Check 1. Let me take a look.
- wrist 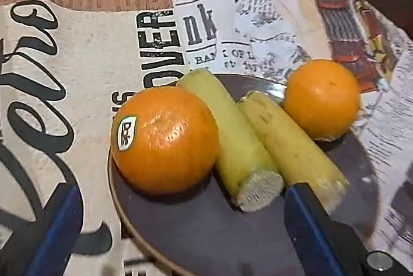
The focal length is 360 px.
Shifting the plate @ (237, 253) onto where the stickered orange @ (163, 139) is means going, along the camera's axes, 44 mm left, 72 mm up and 3 mm back.
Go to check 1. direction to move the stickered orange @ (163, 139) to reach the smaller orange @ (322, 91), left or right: right
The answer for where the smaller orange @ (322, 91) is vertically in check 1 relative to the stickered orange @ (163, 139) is up.
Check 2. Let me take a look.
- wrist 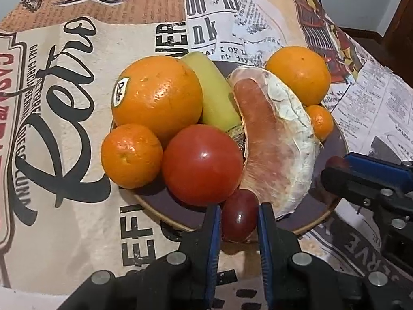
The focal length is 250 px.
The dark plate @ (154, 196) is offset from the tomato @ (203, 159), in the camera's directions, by 33 mm left, 23 mm down and 10 mm forward.
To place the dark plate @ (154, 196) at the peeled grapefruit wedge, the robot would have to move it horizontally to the right in the image.
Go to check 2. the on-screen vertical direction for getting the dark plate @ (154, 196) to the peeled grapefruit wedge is up
